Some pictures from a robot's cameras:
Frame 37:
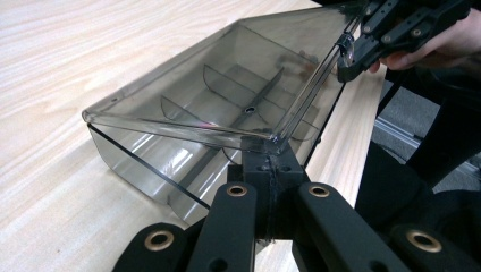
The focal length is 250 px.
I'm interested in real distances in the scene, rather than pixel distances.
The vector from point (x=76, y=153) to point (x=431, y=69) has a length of 43 centimetres.
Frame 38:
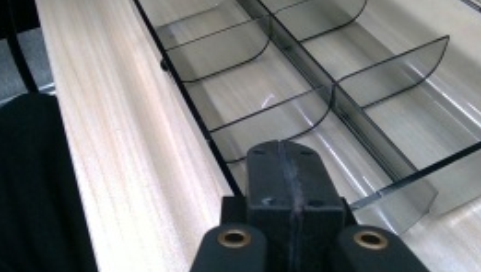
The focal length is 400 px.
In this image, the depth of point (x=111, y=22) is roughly 26 centimetres.
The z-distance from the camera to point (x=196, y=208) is 17 centimetres.
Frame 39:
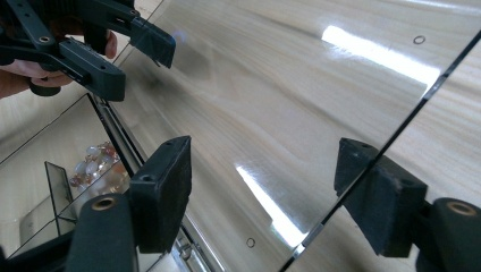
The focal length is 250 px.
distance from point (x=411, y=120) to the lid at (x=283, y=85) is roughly 8 centimetres
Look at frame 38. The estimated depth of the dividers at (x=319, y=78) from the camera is 20 centimetres.
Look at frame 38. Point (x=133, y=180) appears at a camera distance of 18 centimetres.
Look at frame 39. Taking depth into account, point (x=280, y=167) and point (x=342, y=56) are 9 centimetres apart.
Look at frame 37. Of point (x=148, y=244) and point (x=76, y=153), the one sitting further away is point (x=76, y=153).
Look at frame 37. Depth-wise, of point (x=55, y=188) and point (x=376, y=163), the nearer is point (x=55, y=188).
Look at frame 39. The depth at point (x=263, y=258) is 12 centimetres.
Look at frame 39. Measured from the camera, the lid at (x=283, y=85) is 18 centimetres away.
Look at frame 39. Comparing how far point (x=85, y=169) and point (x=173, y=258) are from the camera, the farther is point (x=85, y=169).
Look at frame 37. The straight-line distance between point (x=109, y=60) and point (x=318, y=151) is 23 centimetres.
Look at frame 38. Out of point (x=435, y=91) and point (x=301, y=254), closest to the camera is point (x=301, y=254).
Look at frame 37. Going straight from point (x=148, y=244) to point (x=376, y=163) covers 37 centimetres.
